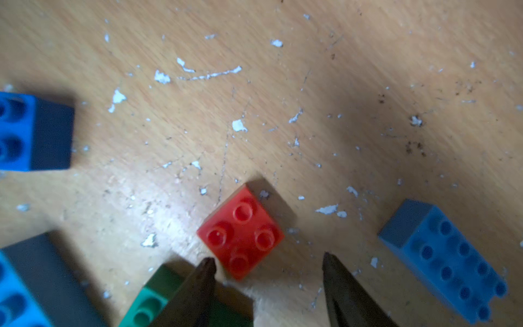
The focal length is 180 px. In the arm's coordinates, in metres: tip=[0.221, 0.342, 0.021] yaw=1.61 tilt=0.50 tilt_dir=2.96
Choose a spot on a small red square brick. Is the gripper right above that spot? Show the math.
Small red square brick: at (240, 231)
Going straight down, the gripper lands at: (262, 253)
Gap right in the picture ≈ -0.013 m
Gap up in the picture ≈ 0.018 m
Picture right, in the arm's axes = (cos(yaw), sin(yaw)) = (cos(1.61), sin(1.61)) = (-0.039, 0.999)
Picture up, in the arm's axes = (-sin(yaw), cos(yaw)) = (-0.999, -0.039)
Move = gap right × picture right + gap up × picture up = -0.013 × (-0.039, 0.999) + 0.018 × (-0.999, -0.039) = (-0.017, -0.014) m
Goal = tip + move = (0.221, 0.342) + (-0.017, -0.014) = (0.204, 0.328) m
Distance to move = √((-0.017)² + (-0.014)²) = 0.022 m
Lined up (within 0.02 m)? 0.022 ≥ 0.02, so no
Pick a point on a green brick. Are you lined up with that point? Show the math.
Green brick: at (150, 300)
Going straight down, the gripper lands at: (262, 253)
Gap right in the picture ≈ -0.056 m
Gap up in the picture ≈ -0.012 m
Picture right, in the arm's axes = (cos(yaw), sin(yaw)) = (cos(1.61), sin(1.61)) = (-0.039, 0.999)
Picture up, in the arm's axes = (-sin(yaw), cos(yaw)) = (-0.999, -0.039)
Move = gap right × picture right + gap up × picture up = -0.056 × (-0.039, 0.999) + (-0.012) × (-0.999, -0.039) = (0.014, -0.055) m
Goal = tip + move = (0.221, 0.342) + (0.014, -0.055) = (0.235, 0.287) m
Distance to move = √(0.014² + (-0.055)²) = 0.057 m
Lined up (within 0.02 m)? 0.057 ≥ 0.02, so no
